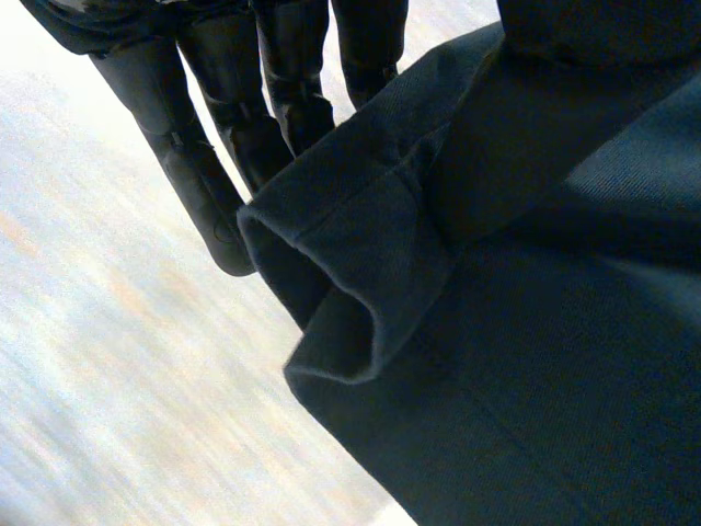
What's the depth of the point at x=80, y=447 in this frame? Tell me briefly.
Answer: 0.505 m or so.
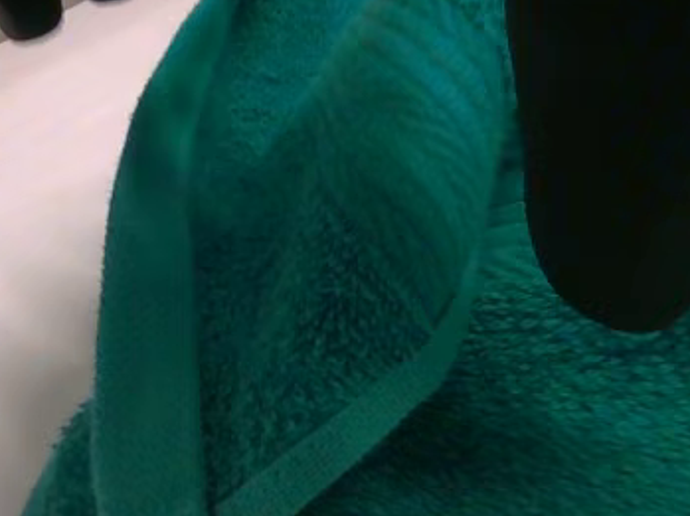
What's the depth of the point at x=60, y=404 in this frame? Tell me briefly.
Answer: 0.191 m or so.
